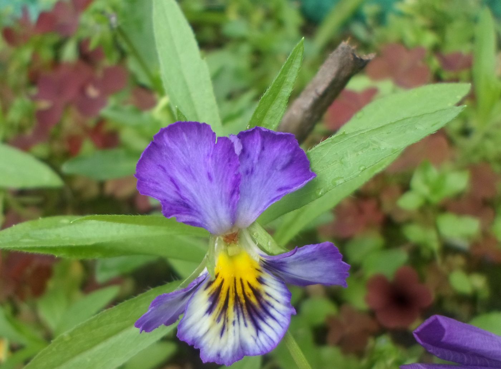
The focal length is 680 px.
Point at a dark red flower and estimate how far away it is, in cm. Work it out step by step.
Position in the image: (398, 297)
Edges: (366, 302), (431, 292)
Size in the image = sqrt((431 - 366)**2 + (302 - 292)**2) = 66 px
Physical size ~ 2.2 cm
Depth = focal length * physical size / size in the image = 680 * 2.2 / 66 = 22.7 cm
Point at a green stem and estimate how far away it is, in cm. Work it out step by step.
Position in the image: (139, 59)
Edges: (116, 25), (161, 93)
Size in the image = sqrt((161 - 116)**2 + (93 - 25)**2) = 82 px
Physical size ~ 2.7 cm
Depth = focal length * physical size / size in the image = 680 * 2.7 / 82 = 22.4 cm
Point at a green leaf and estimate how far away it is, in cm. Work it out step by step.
Position in the image: (372, 140)
Edges: (259, 218), (464, 83)
Size in the image = sqrt((464 - 259)**2 + (218 - 83)**2) = 245 px
Physical size ~ 5.5 cm
Depth = focal length * physical size / size in the image = 680 * 5.5 / 245 = 15.3 cm
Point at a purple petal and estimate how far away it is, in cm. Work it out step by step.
Position in the image: (191, 176)
Edges: (157, 132), (232, 227)
Size in the image = sqrt((232 - 157)**2 + (227 - 132)**2) = 121 px
Physical size ~ 2.5 cm
Depth = focal length * physical size / size in the image = 680 * 2.5 / 121 = 14.0 cm
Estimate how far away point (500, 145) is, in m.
0.249
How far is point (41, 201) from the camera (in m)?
0.274
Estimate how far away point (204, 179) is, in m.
0.145
